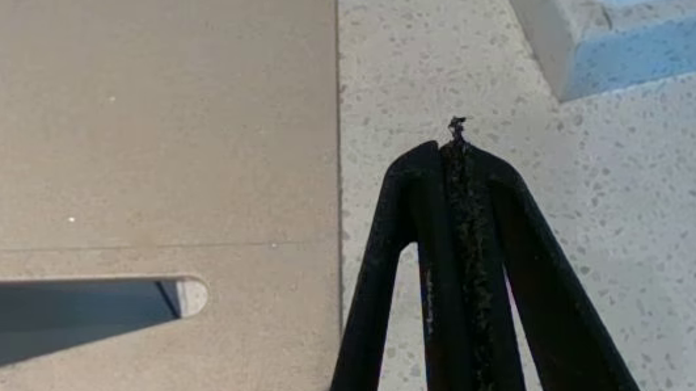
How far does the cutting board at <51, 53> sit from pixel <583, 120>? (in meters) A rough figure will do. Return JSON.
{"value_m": 0.23}

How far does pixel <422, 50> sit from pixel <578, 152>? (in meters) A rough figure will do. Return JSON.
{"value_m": 0.08}

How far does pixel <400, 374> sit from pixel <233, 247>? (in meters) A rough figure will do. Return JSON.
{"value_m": 0.08}

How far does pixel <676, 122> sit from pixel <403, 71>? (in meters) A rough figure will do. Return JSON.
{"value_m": 0.12}

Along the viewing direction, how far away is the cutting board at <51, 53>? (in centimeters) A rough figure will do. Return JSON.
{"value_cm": 38}

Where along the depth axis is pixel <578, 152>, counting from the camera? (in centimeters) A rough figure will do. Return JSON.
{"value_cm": 34}

